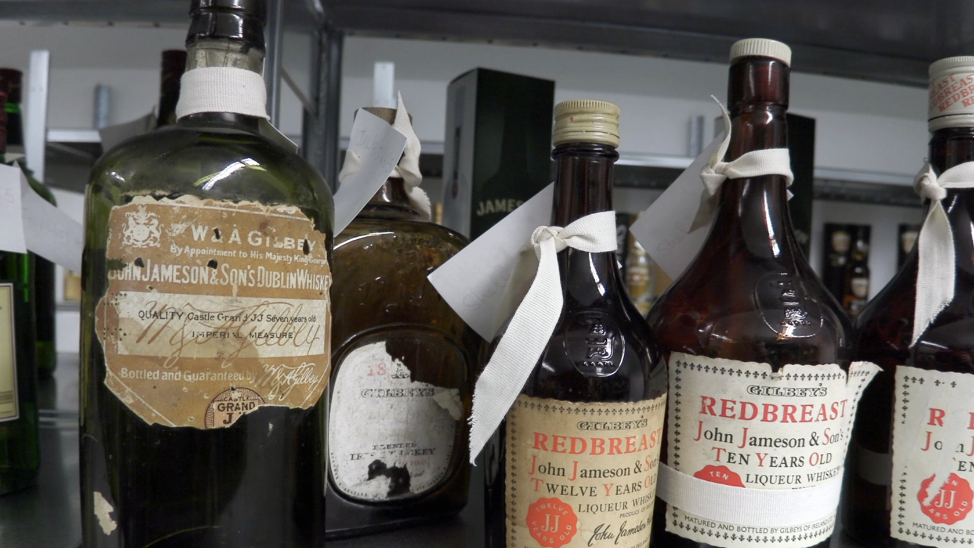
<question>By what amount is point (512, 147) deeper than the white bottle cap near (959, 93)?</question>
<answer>11.0 cm</answer>
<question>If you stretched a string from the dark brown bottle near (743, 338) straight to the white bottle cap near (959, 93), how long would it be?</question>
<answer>17.6 cm</answer>
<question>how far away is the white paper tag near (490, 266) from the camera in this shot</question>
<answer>50.7 cm</answer>
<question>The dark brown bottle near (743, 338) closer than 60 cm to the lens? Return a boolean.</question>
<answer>true</answer>
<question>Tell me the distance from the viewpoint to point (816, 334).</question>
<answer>48.0 cm</answer>
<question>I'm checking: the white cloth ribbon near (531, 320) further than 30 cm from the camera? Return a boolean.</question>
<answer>true</answer>
